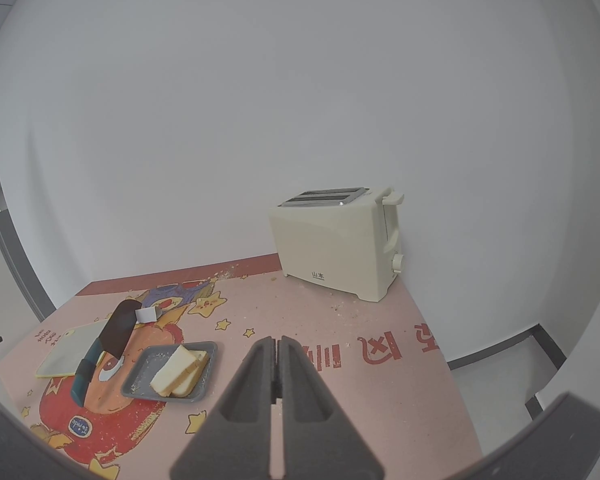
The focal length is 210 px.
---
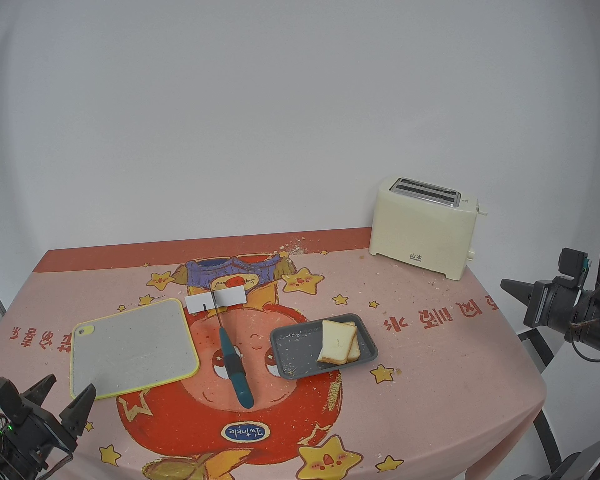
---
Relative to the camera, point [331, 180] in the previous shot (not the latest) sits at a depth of 50 centimeters.
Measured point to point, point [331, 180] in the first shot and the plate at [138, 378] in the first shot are 56 centimeters apart.
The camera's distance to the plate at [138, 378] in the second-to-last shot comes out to 24 centimeters.
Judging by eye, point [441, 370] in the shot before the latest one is 20 centimeters from the camera.
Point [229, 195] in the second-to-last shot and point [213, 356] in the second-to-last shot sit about 39 centimeters from each other.
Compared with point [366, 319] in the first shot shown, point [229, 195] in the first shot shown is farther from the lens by 22 centimeters.
